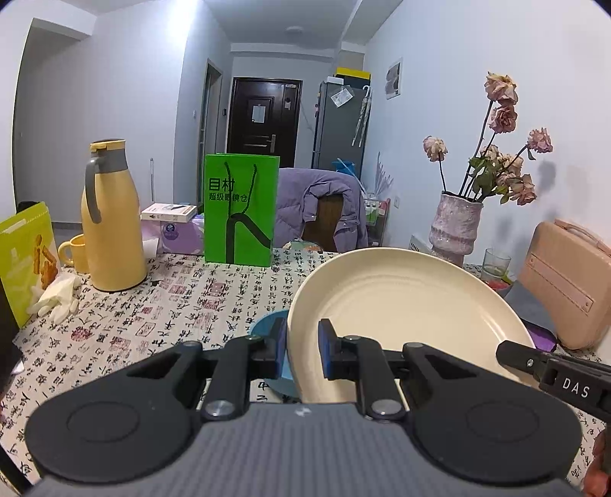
What does the green bag located at (240, 209) measure across, in inches? Roughly is fine. Reply in plain English.
Roughly 7 in.

How far apart are the green bag located at (240, 209) and the yellow flask located at (112, 221) in real space, point to point, in inches? Roughly is fine. Reply in plain English.
My estimate is 12 in.

At what distance from the camera does the green bag located at (240, 209) appear, in inches? Roughly is fine. Reply in plain English.
The camera is 27 in from the green bag located at (240, 209).

Say the depth of the yellow flask located at (112, 221). In inches, please. Roughly is fine. Reply in plain English.
19 in or so.

